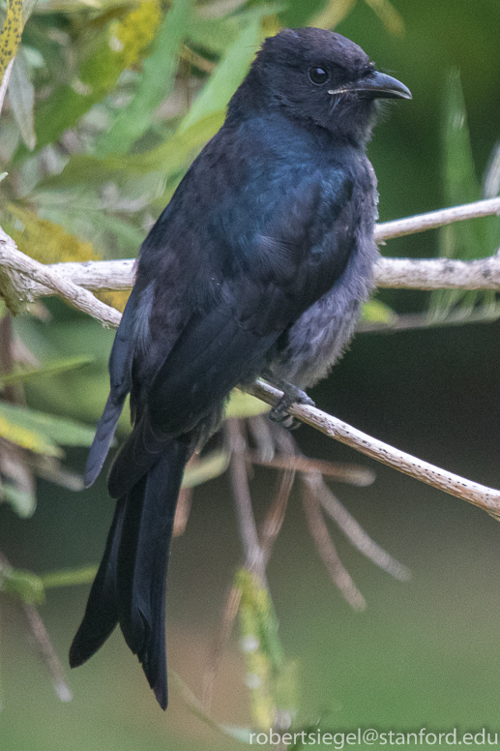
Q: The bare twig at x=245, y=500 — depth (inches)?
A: The bare twig at x=245, y=500 sits about 19.1 in away.
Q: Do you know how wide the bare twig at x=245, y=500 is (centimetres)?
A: Roughly 0.5 cm.
